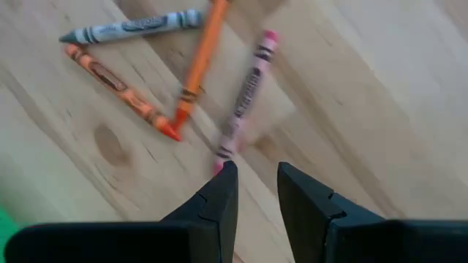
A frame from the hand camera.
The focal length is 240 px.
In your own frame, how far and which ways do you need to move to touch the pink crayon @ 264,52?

Right: 4 mm, then up: 51 mm, then forward: 45 mm

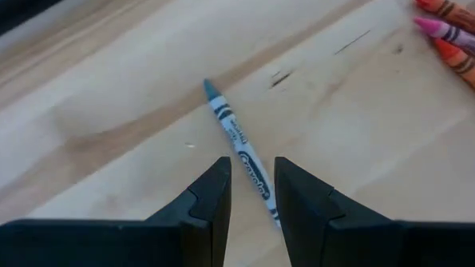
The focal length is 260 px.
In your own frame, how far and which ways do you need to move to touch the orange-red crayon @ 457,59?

Right: 120 mm, then up: 41 mm, then forward: 55 mm

